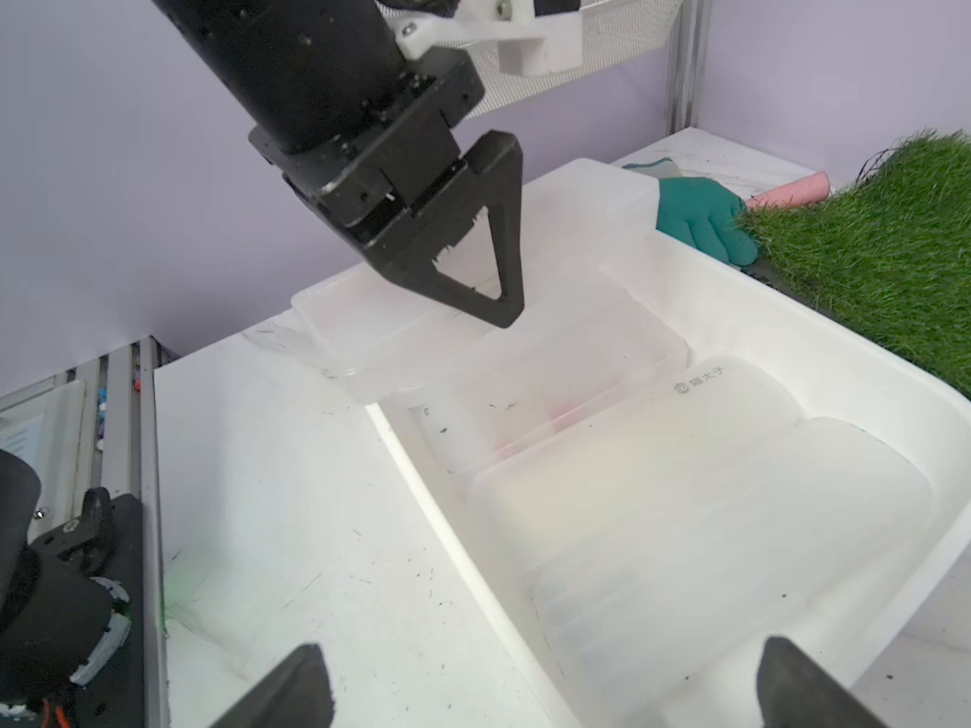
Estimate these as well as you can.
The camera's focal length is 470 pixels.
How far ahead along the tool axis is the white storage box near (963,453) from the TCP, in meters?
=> 0.131 m
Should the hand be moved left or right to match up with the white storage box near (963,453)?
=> Right
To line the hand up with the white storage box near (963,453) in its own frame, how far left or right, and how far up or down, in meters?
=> 0.205 m right / 0.036 m down
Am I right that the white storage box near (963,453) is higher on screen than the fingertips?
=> Yes
